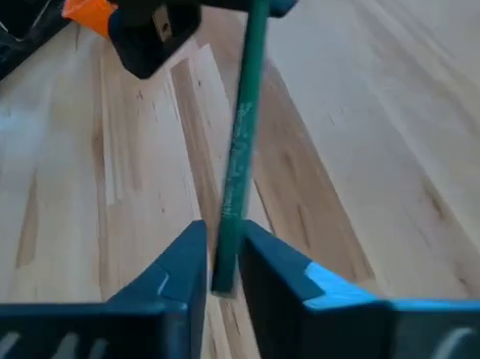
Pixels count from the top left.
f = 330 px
- Left of the end effector or right of it, where's the orange bin near x=89, y=9?
- Left
- As viewed from the wrist camera, by how much is the orange bin near x=89, y=9 above or below the gripper's line? [cm] A rough figure will do.
- Up: 10 cm
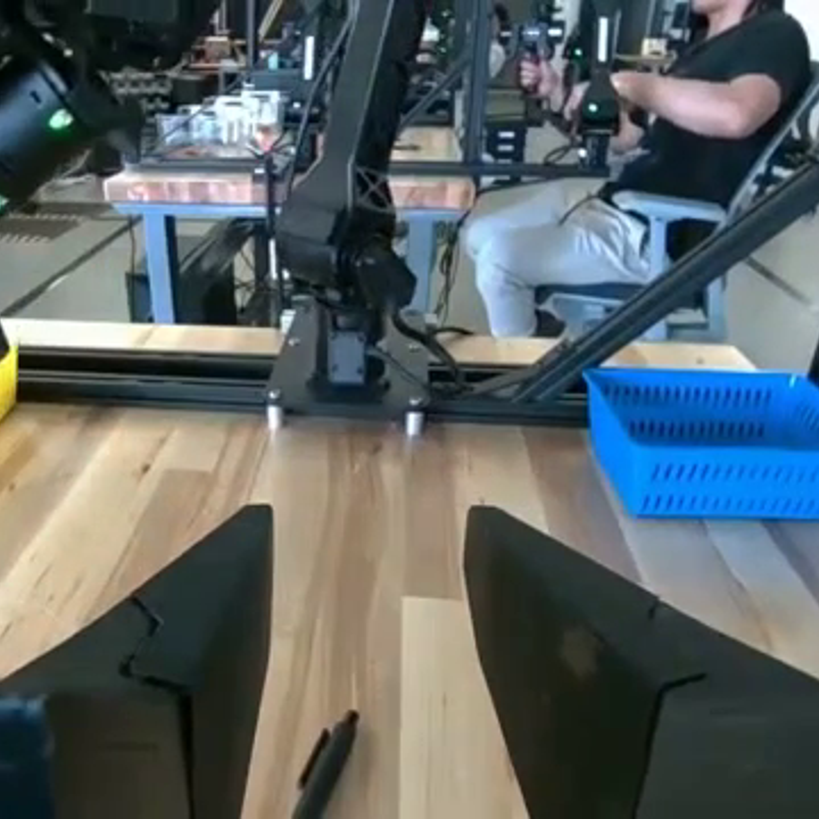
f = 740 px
- As viewed from the wrist camera, by how much is the black pen near x=333, y=749 above or below the gripper's line? [cm] A rough figure will do.
- Down: 18 cm
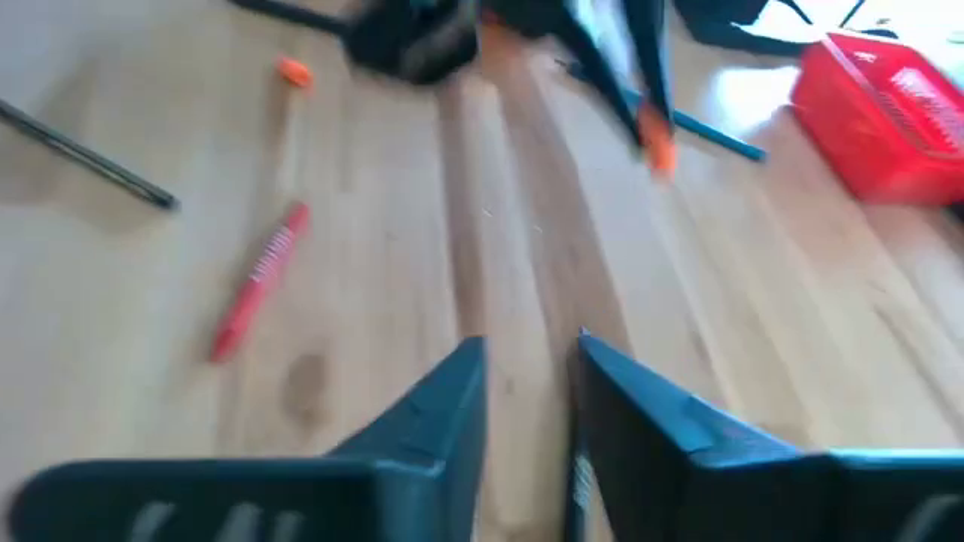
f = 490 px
- As viewed from the wrist camera, by how much is the orange eraser near x=295, y=73 above or below the gripper's line? [cm] A rough figure will do.
- Up: 6 cm
